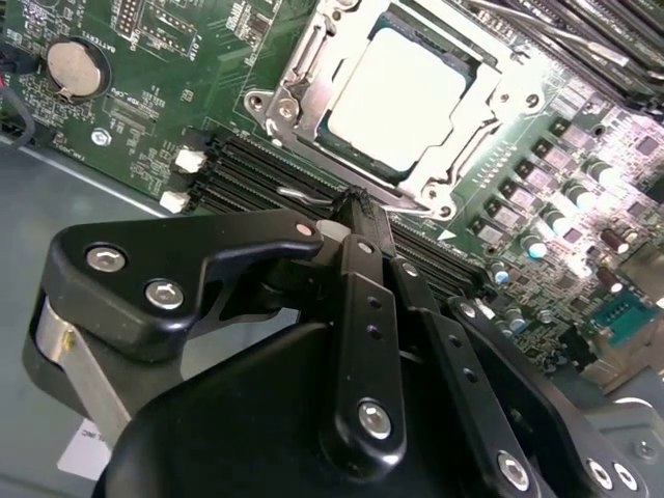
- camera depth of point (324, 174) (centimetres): 18
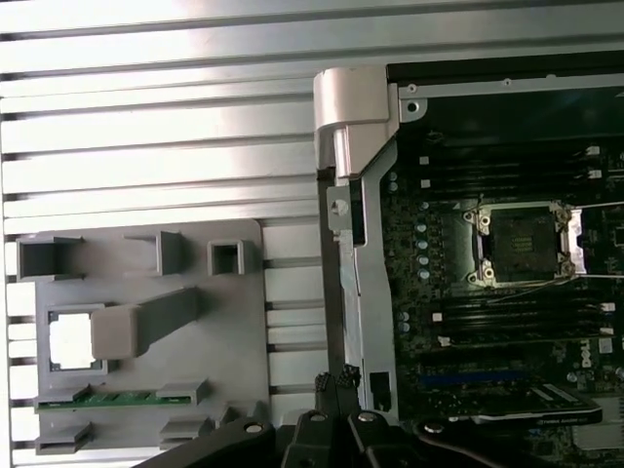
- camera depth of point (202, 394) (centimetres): 35
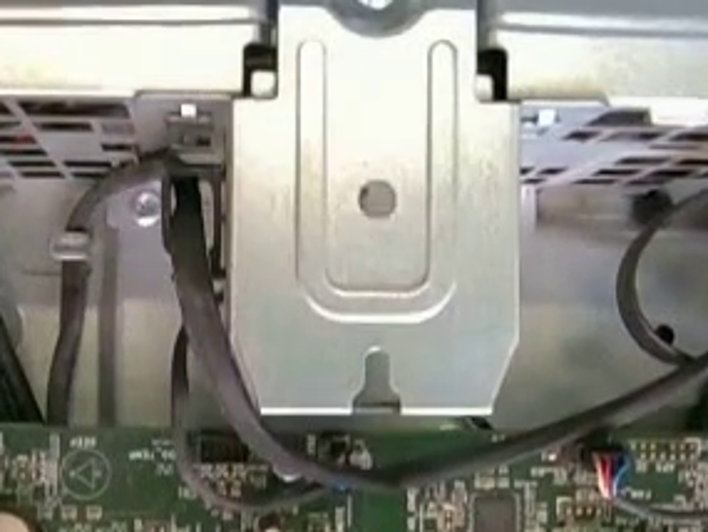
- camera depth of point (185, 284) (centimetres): 17
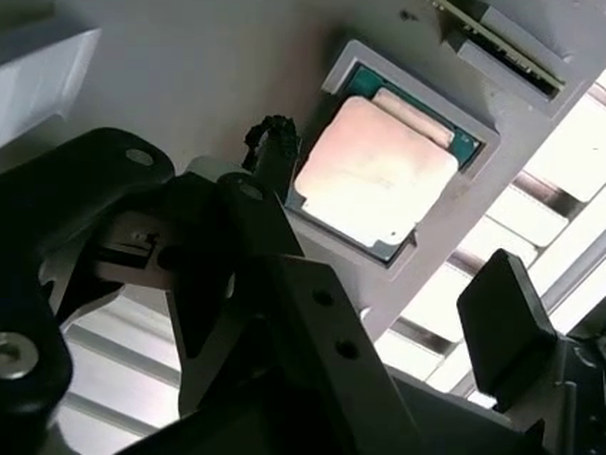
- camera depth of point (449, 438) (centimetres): 8
